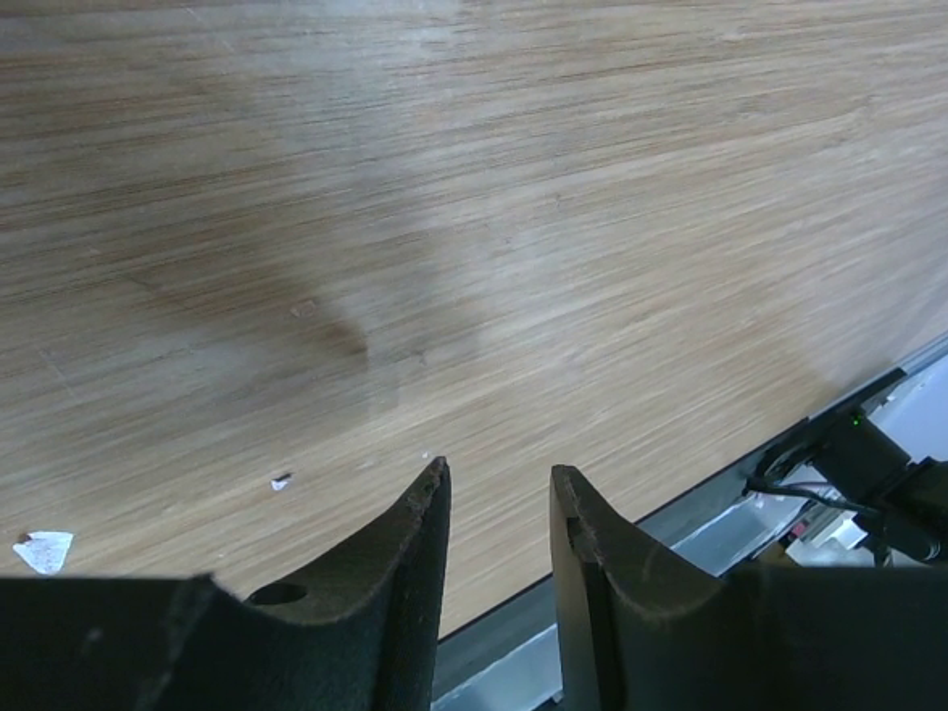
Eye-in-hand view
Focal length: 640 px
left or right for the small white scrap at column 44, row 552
left
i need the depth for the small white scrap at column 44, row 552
0.124 m
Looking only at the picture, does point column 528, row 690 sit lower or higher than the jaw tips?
lower
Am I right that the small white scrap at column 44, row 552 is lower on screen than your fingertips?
yes
